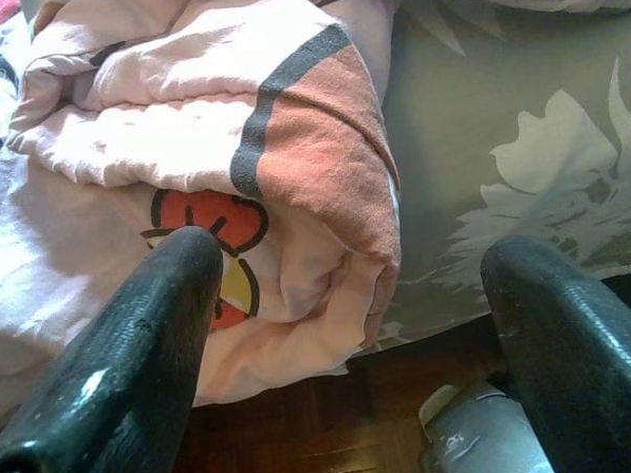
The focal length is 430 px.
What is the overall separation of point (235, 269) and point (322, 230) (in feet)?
0.238

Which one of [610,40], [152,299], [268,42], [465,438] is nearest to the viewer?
[152,299]

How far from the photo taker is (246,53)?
0.561 ft

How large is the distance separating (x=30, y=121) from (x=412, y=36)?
19.9cm

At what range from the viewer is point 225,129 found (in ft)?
0.535

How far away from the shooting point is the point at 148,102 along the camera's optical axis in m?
0.202

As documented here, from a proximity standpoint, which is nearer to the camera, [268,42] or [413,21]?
[268,42]

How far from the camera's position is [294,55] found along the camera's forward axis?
0.536 feet

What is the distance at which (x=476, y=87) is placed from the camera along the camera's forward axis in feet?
0.668

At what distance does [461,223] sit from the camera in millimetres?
225

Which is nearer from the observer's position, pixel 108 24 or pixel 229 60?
pixel 229 60

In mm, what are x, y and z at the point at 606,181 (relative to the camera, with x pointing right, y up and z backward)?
(148, 28, -212)

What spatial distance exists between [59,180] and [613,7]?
0.900 feet

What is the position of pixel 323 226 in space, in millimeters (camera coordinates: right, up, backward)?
(3, 3, -148)

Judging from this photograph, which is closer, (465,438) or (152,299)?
(152,299)

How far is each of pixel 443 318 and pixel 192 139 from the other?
230 mm

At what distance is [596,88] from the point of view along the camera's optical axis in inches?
7.68

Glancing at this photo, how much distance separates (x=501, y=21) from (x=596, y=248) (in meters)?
0.160

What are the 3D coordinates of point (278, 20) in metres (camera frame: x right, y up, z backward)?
(-0.015, 0.088, -0.172)

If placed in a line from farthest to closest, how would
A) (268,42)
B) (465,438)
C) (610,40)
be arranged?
(465,438) > (610,40) > (268,42)

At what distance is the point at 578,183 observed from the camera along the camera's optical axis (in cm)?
21.1

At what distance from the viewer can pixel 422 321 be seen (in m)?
0.317

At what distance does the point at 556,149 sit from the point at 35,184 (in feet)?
0.880
